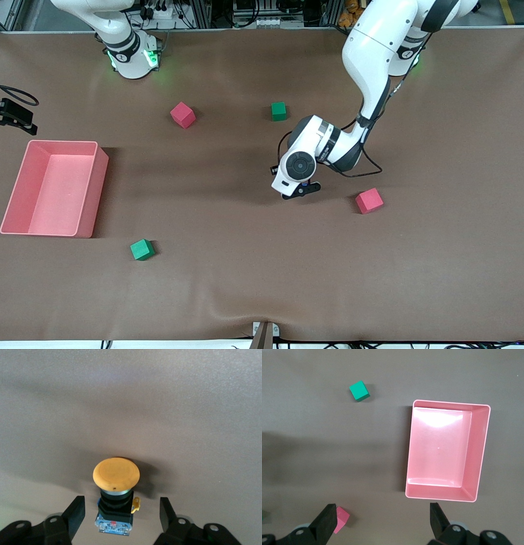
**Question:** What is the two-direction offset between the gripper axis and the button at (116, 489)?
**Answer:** 0.002 m to the left, 0.035 m up

